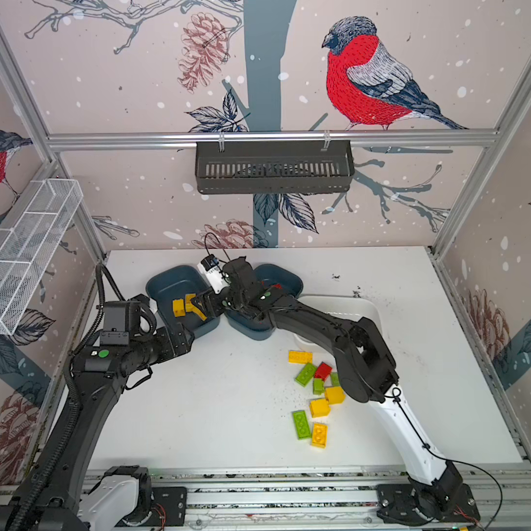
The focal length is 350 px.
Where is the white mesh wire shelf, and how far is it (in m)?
(19, 254), 0.810 m
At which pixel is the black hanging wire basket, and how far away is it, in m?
(221, 167), 0.974 m
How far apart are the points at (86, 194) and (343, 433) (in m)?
0.996
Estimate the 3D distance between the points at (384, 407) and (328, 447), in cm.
26.3
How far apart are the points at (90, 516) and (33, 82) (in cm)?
94.8
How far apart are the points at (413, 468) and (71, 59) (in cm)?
114.4
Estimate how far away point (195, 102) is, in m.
0.925
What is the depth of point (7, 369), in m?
0.826
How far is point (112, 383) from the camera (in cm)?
52.6
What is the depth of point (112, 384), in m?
0.526
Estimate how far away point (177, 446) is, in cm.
83.2
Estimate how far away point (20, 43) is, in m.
0.800
